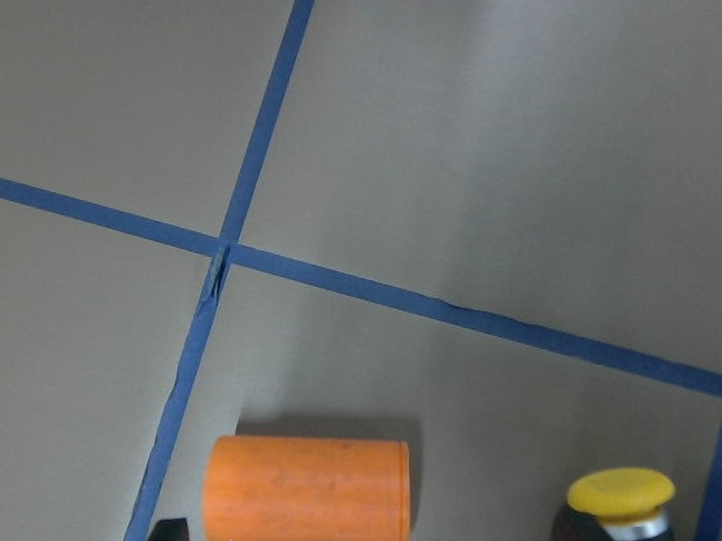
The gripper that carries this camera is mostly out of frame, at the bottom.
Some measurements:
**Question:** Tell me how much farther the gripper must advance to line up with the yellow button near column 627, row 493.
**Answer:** 0.06 m

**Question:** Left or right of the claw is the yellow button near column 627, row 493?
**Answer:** Right

